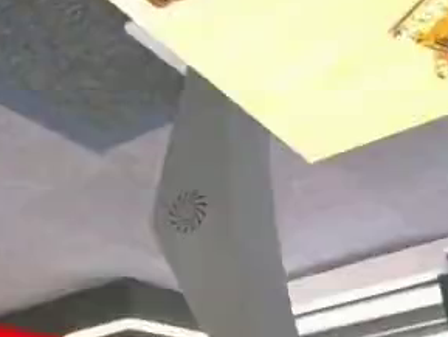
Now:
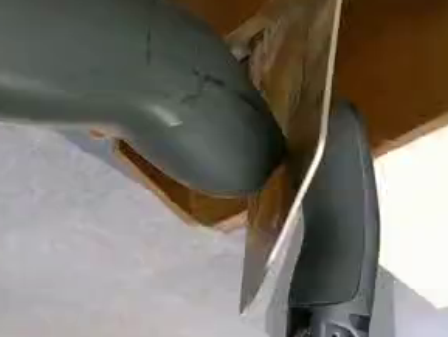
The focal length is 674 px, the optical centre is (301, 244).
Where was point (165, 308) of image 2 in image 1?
[45, 237]
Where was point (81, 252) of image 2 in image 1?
out of view
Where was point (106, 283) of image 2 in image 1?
out of view
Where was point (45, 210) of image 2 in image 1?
out of view
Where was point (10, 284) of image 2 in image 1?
out of view
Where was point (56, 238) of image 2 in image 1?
out of view
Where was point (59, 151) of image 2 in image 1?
out of view
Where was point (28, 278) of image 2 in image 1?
out of view
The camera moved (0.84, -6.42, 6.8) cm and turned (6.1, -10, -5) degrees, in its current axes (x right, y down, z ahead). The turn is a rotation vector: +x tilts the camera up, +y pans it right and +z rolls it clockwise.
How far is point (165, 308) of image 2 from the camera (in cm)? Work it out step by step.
Match in image 1: (45, 237)
Lens distortion: small
With the camera's turn undone = (45, 237) rotated by (-6.1, 10, 5) degrees = (170, 291)
Shift in y = 291 − 308 = -17 px
Pixels from centre = 291 − 244 = 47 px
Depth = (focal length × move down − pixels from centre × move ahead) ÷ shift = (674 × (-6.42) − 47 × 6.8) ÷ (-17) = (-4327.08 − 319.6) ÷ (-17) = -4646.68 ÷ (-17) = 273.3 cm
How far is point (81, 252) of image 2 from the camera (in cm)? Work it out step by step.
Match in image 1: out of view, so can't triangulate
Estimated depth ≈ 228.8 cm
